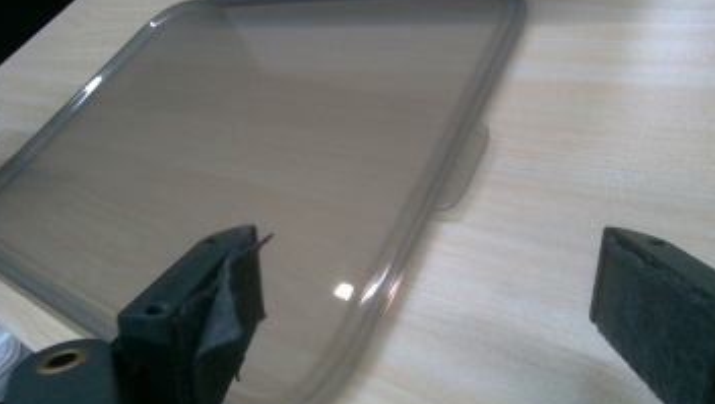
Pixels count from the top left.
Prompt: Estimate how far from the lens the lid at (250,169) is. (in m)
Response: In this image, the depth of the lid at (250,169) is roughly 0.227 metres.

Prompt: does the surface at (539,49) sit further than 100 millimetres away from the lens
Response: Yes

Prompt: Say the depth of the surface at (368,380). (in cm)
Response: Seen from the camera, the surface at (368,380) lies at a depth of 14.4 centimetres.

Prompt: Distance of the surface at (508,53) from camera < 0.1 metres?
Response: No

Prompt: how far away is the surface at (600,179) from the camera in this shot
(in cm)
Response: In camera coordinates, the surface at (600,179) has a depth of 15.2 centimetres.

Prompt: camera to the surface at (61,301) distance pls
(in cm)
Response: From where the picture was taken, the surface at (61,301) is about 22.4 centimetres away.

